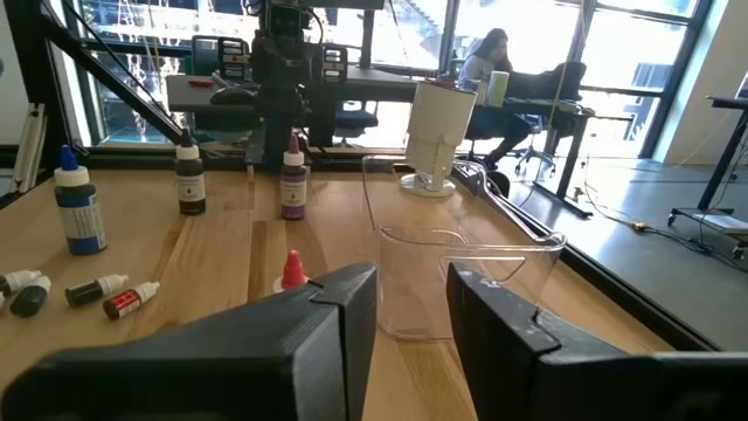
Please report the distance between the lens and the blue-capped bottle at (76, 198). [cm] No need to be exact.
39 centimeters
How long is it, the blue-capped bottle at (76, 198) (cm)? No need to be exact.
12 centimeters
